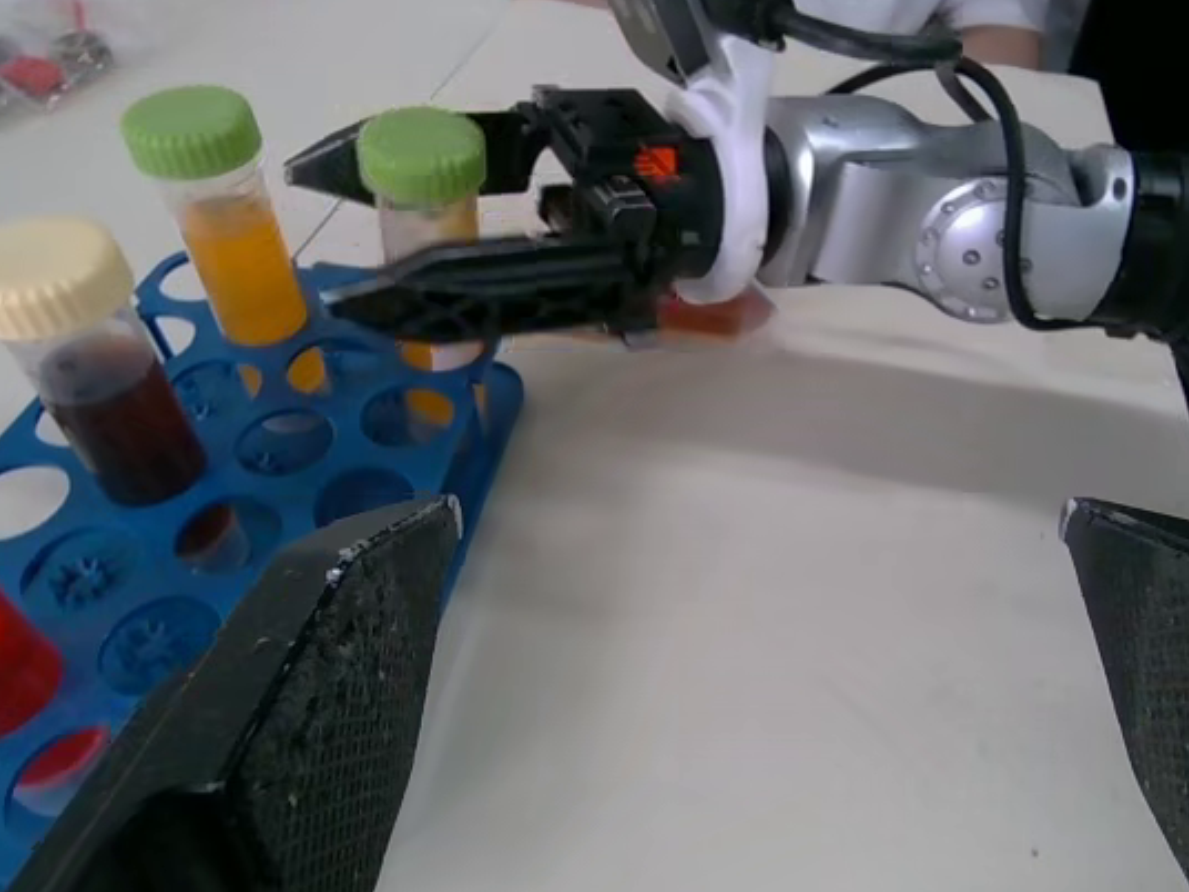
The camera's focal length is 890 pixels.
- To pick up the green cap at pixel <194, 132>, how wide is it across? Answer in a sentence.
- The width of the green cap at pixel <194, 132> is 34 mm.
